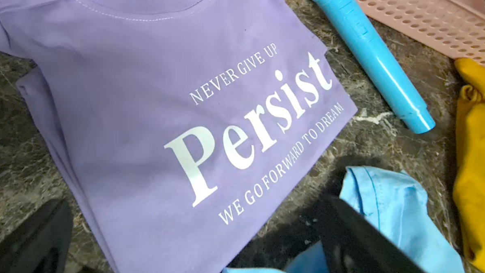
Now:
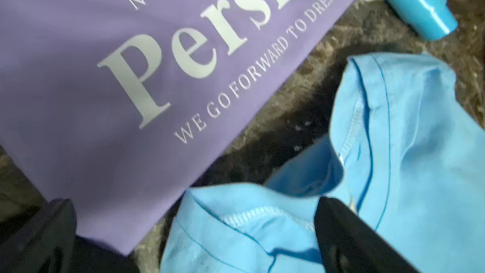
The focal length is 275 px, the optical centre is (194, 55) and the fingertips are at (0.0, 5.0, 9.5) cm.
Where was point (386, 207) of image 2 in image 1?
out of view
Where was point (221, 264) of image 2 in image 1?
out of view
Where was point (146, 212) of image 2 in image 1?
out of view
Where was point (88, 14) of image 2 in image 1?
[161, 103]
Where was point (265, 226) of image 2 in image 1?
out of view
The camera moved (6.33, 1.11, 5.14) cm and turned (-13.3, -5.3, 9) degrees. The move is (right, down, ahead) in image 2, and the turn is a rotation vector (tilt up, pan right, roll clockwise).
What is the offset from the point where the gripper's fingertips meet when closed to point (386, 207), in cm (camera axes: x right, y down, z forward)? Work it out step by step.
In image 1: out of view, so can't triangulate
Estimated depth: about 18.1 cm
Right of the camera: about 12.8 cm
Down from the camera: about 9.4 cm
From the fingertips = (right, down, depth) - fingertips = (12.8, 9.4, 18.1) - (0.0, 5.0, 9.5) = (12.8, 4.4, 8.6) cm
Would closing now pinch that exact spot? no
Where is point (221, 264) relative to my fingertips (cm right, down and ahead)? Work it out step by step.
In image 1: out of view, so can't triangulate
Estimated depth: about 15.6 cm
Right of the camera: about 1.6 cm
Down from the camera: about 11.1 cm
From the fingertips = (right, down, depth) - fingertips = (1.6, 11.1, 15.6) - (0.0, 5.0, 9.5) = (1.6, 6.1, 6.1) cm
Would closing now pinch that exact spot? no
